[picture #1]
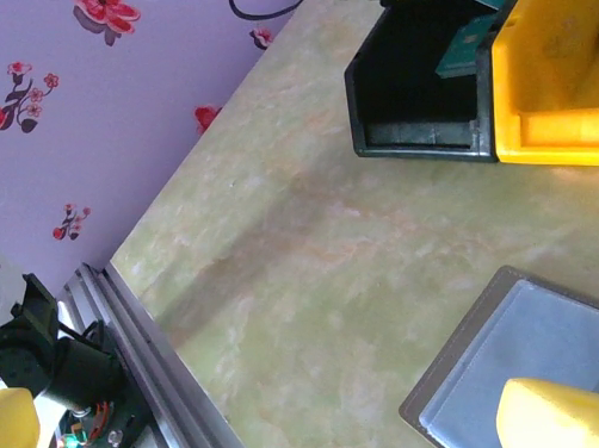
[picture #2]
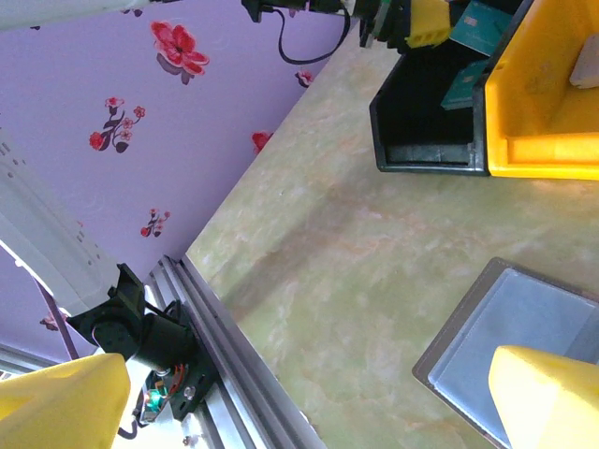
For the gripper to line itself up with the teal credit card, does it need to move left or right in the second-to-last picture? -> right
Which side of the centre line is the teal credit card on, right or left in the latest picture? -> right
